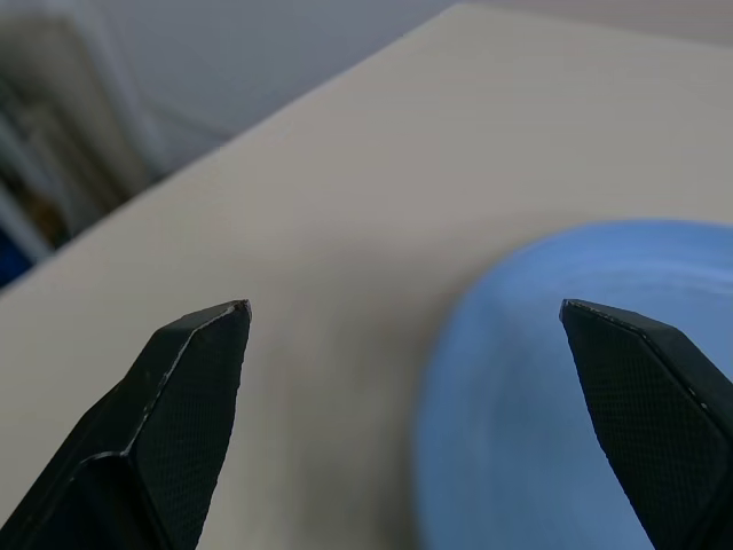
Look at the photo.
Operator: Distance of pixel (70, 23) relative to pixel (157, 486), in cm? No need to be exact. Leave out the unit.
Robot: 114
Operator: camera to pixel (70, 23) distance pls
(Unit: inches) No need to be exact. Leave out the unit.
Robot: 35
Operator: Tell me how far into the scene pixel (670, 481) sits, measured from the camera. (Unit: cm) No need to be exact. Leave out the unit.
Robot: 7
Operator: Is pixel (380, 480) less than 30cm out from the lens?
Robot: yes
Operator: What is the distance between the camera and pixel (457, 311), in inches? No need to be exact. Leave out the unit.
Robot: 6
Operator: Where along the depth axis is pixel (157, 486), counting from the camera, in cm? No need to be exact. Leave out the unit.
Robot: 6
